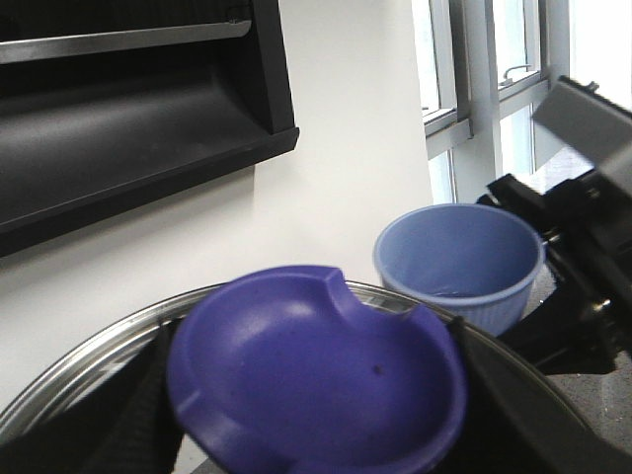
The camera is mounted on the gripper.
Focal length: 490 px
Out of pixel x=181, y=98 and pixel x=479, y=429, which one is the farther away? pixel x=181, y=98
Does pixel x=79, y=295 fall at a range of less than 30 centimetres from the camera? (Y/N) N.
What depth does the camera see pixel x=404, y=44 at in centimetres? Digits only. 74.3
